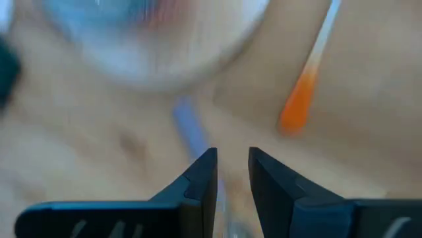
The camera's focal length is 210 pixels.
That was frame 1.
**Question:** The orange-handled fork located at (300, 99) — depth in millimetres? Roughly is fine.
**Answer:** About 159 mm

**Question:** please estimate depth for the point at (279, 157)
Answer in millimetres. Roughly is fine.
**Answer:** About 171 mm

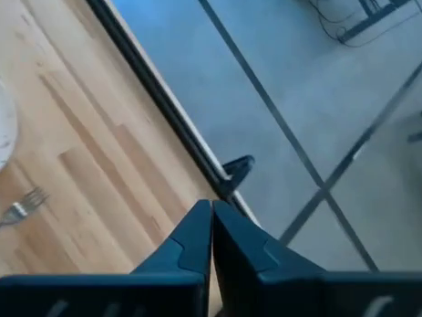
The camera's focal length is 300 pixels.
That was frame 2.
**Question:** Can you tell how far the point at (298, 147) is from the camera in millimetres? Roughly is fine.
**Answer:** About 2338 mm

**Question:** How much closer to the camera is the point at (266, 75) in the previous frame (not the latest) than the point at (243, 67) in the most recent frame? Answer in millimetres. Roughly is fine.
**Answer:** 2035 mm

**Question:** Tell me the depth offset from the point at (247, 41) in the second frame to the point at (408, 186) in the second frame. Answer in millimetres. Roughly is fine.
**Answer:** About 866 mm

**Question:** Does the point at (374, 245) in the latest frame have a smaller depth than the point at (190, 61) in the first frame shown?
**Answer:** No

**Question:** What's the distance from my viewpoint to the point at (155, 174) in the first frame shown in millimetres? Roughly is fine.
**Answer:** About 208 mm

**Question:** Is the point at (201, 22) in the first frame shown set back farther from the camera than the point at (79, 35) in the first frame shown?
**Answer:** No

